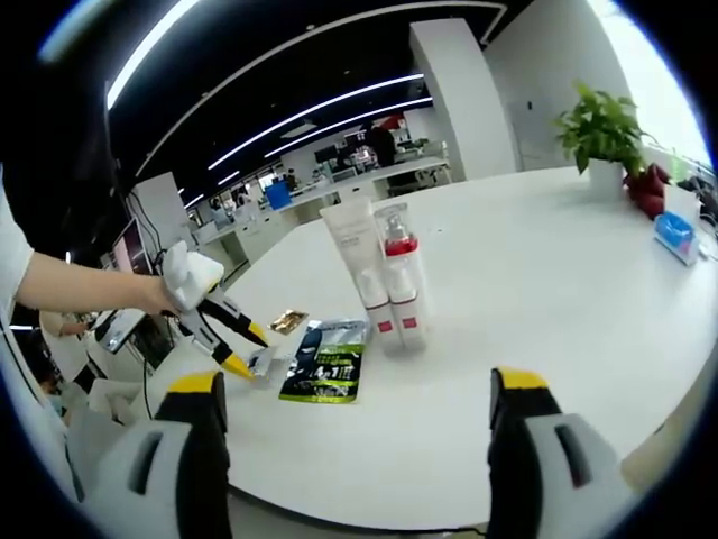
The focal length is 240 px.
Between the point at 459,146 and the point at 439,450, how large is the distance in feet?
9.047

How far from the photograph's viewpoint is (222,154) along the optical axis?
410.5 centimetres

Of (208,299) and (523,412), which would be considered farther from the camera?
(208,299)

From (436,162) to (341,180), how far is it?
1760mm

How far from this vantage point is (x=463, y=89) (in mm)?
1807

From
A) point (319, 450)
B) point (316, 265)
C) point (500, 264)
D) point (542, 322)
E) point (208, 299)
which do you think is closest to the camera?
point (319, 450)

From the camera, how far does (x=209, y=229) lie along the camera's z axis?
3.264 meters

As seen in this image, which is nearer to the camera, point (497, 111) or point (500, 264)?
point (500, 264)

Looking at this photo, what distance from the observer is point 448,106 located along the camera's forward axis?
196.7cm

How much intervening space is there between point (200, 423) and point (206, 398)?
0.051 feet

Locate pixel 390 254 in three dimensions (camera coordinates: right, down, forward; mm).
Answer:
(37, -16, 257)

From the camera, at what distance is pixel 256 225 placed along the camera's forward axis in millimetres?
2801

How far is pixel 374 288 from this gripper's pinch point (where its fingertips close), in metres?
0.121

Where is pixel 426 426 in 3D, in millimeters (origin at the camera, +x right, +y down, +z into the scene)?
(66, 150, 180)

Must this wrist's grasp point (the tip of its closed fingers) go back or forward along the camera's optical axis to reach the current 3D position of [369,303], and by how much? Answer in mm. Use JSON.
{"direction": "forward", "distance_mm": 121}

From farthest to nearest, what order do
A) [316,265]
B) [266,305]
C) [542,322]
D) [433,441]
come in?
[316,265], [266,305], [542,322], [433,441]

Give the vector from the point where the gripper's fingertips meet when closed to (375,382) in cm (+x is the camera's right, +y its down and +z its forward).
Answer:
(1.0, 7.8, 12.5)

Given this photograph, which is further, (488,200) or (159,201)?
(159,201)

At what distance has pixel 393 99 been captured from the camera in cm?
436.0

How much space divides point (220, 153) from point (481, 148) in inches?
194.29

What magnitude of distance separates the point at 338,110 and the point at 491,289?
5594 millimetres

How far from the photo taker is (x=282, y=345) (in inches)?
14.68

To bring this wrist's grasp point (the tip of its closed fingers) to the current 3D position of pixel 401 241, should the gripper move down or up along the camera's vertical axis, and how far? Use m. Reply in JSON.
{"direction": "up", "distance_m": 0.084}

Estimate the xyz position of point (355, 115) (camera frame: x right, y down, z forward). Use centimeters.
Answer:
(-4.4, -355.2, 462.5)

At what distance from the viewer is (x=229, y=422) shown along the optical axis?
9.43 inches

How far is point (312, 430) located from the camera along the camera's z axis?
0.212m

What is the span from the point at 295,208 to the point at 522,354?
125.67 inches
